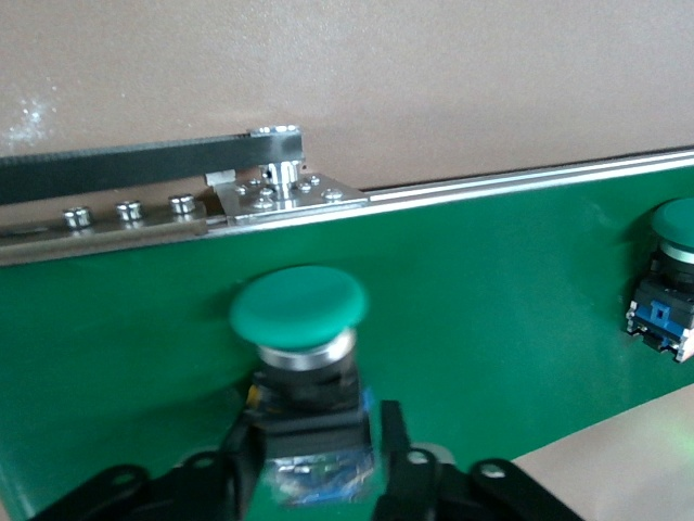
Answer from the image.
Looking at this photo, what's the depth of the green-capped button located at column 299, row 306, in inches? Leave out the unit.
5.1
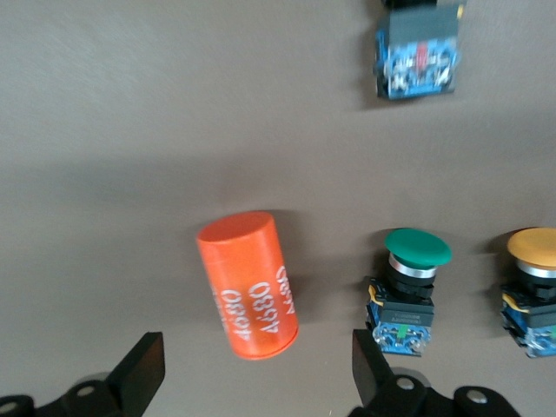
Looking at this photo, what's the depth of the green-capped button located at column 407, row 291, in inches? Leave out the unit.
8.0
